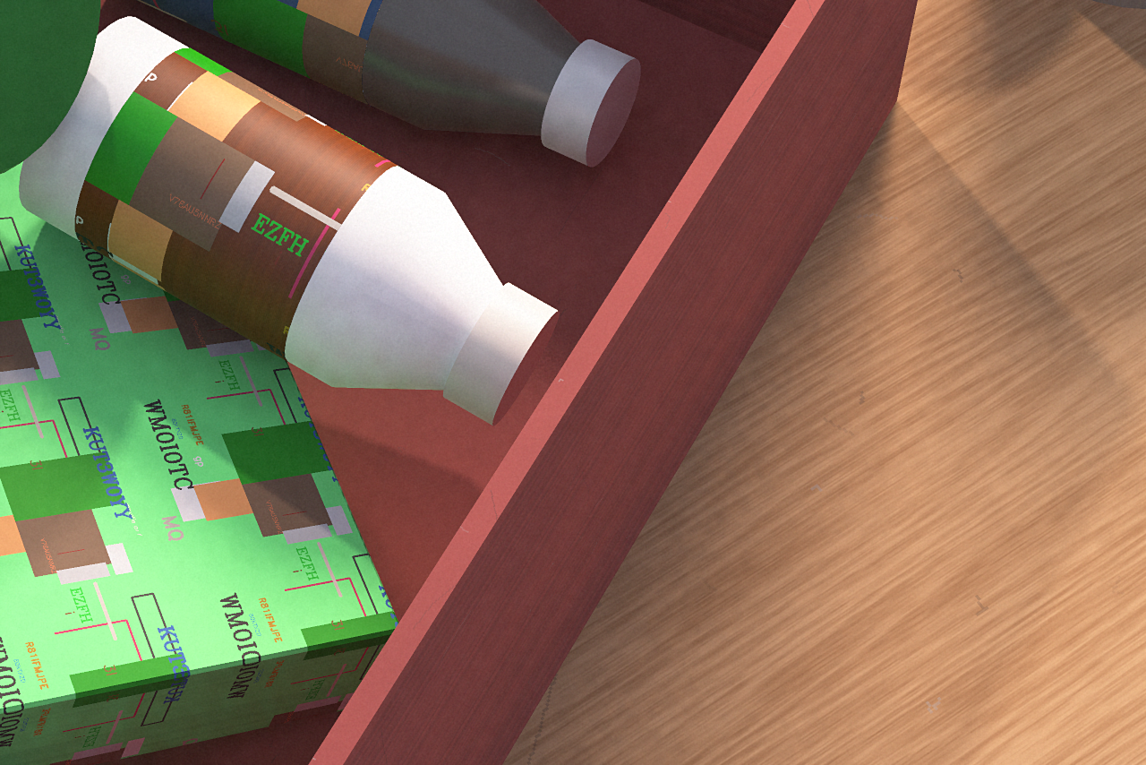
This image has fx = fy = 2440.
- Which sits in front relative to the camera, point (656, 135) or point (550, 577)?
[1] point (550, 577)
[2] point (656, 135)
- [1] point (550, 577)
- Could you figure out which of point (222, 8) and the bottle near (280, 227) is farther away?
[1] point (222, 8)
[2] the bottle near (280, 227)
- [1] point (222, 8)
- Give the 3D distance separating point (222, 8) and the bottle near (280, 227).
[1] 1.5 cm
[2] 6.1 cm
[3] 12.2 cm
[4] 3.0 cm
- [3] 12.2 cm
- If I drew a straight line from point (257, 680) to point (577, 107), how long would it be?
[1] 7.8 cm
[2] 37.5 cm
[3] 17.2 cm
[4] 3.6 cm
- [3] 17.2 cm
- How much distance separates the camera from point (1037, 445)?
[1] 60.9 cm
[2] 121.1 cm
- [1] 60.9 cm
